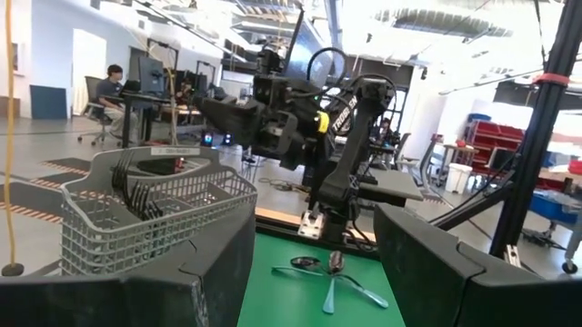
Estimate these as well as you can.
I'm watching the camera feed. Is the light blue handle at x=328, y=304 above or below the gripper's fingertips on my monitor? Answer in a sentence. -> The light blue handle at x=328, y=304 appears below the gripper's fingertips in the image.
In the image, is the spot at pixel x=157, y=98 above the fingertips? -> Yes.
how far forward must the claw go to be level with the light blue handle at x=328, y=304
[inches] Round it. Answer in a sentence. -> Depth-wise, along the approach, the light blue handle at x=328, y=304 lies in front of the fingers by 11 in.
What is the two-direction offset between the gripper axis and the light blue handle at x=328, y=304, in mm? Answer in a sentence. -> It's 46 mm to the right and 319 mm down in the gripper's frame.
